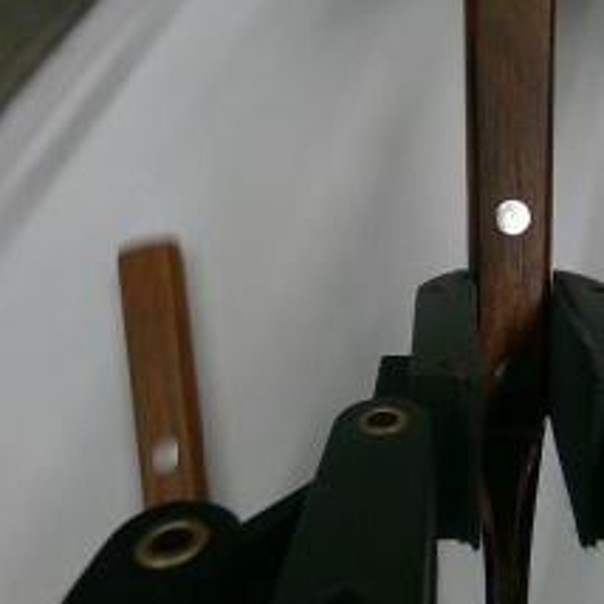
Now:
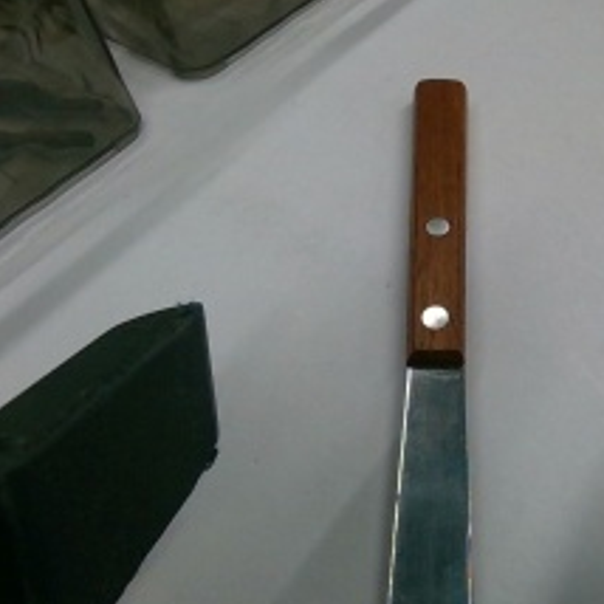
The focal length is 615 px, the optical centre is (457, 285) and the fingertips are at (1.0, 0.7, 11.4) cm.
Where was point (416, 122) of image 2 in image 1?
[124, 309]
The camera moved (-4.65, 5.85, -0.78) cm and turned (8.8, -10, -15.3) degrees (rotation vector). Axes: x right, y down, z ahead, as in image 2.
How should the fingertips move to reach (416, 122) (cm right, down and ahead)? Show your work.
Same point in image 1: (124, 309)
Lens distortion: small
Without the rotation = (124, 309) rotated by (-8.8, 10, 15.3) degrees = (242, 329)
Shift in y = 329 - 122 = 207 px
Pixels from centre = 329 - 285 = 44 px
Depth = (focal length · move down - pixels from centre · move ahead) / shift = (615 · 5.85 - 44 · (-0.78)) / 207 = (3597.75 - (-34.32)) / 207 = 3632.07 / 207 = 17.5 cm
Right of the camera = (x - centre x) · depth / focal length = (416 - 457) · 17.5 / 615 = -1.2 cm
Down from the camera = (y - centre y) · depth / focal length = (122 - 285) · 17.5 / 615 = -4.6 cm
Offset = (right, down, depth) - fingertips = (-1.2, -4.6, 17.5) - (1.0, 0.7, 11.4) = (-2.2, -5.3, 6.1) cm
Would closing now pinch that exact spot? no
